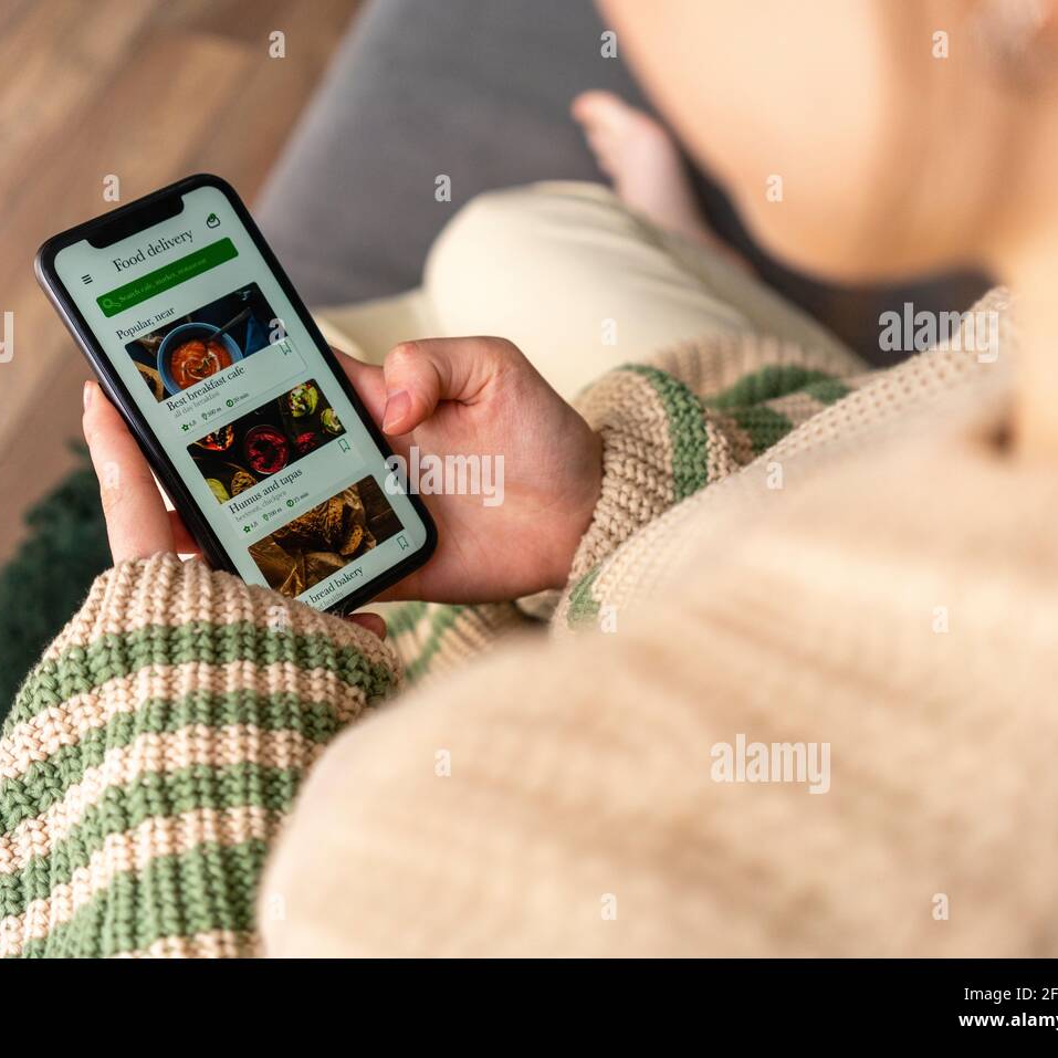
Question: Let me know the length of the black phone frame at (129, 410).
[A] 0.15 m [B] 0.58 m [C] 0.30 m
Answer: A

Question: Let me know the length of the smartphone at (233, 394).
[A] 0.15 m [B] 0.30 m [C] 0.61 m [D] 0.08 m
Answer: A

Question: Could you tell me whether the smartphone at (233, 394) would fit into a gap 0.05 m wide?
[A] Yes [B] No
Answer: B

